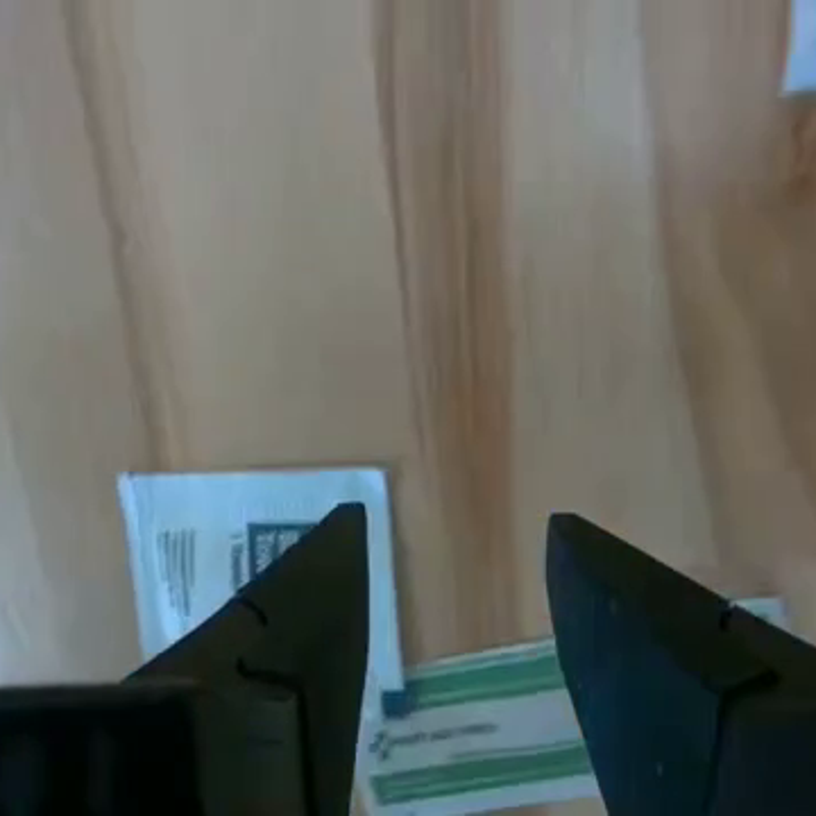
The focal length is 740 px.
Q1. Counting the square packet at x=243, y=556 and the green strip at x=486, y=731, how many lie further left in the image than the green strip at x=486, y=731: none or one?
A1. one

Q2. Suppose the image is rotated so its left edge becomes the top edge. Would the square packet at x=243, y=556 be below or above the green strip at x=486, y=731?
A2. above

